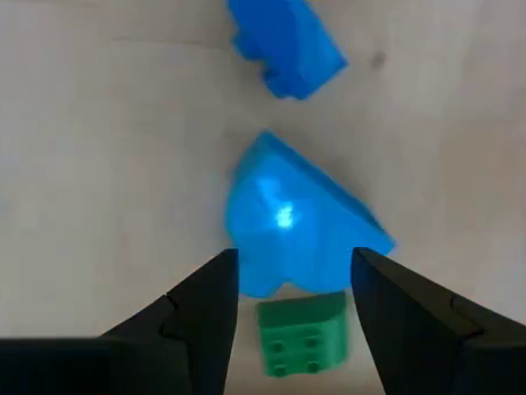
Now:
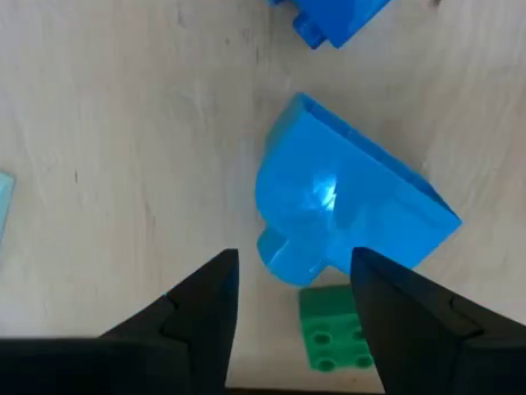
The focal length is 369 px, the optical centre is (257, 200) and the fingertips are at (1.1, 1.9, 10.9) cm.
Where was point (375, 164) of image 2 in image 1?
[327, 195]
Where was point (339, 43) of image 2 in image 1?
[302, 96]
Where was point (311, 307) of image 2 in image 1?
[268, 319]
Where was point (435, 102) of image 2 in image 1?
[378, 144]
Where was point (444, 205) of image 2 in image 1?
[381, 230]
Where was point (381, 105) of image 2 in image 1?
[335, 142]
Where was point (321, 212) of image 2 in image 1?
[282, 232]
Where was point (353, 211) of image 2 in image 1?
[309, 233]
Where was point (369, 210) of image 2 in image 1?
[321, 232]
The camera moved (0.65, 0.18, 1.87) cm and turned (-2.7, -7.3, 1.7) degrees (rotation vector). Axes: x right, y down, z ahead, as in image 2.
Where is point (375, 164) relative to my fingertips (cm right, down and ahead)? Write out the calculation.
Match in image 1: (327, 195)
Lens distortion: small
Without the rotation = (327, 195) rotated by (2.7, 7.3, -1.7) degrees = (377, 174)
Parallax in y = 174 − 164 = 10 px
Pixels from centre = 174 − 200 = -26 px
Depth = (focal length × move down − pixels from centre × move ahead) / parallax = (369 × 0.18 − (-26) × 1.87) / 10 = (66.42 − (-48.62)) / 10 = 115.04 / 10 = 11.5 cm
Right of the camera = (x − centre x) × depth / focal length = (375 − 257) × 11.5 / 369 = 3.7 cm
Down from the camera = (y − centre y) × depth / focal length = (164 − 200) × 11.5 / 369 = -1.1 cm
From the fingertips = (right, down, depth) − fingertips = (3.7, -1.1, 11.5) − (1.1, 1.9, 10.9) = (2.6, -3.0, 0.6) cm
Between the fingers? no
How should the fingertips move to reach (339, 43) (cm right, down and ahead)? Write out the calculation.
Match in image 1: (302, 96)
Lens distortion: small
Without the rotation = (302, 96) rotated by (2.7, 7.3, -1.7) degrees = (348, 72)
Parallax in y = 72 − 43 = 29 px
Pixels from centre = 72 − 200 = -128 px
Depth = (focal length × move down − pixels from centre × move ahead) / parallax = (369 × 0.18 − (-128) × 1.87) / 29 = (66.42 − (-239.36)) / 29 = 305.78 / 29 = 10.5 cm
Right of the camera = (x − centre x) × depth / focal length = (339 − 257) × 10.5 / 369 = 2.3 cm
Down from the camera = (y − centre y) × depth / focal length = (43 − 200) × 10.5 / 369 = -4.5 cm
From the fingertips = (right, down, depth) − fingertips = (2.3, -4.5, 10.5) − (1.1, 1.9, 10.9) = (1.2, -6.4, -0.4) cm
Between the fingers? no
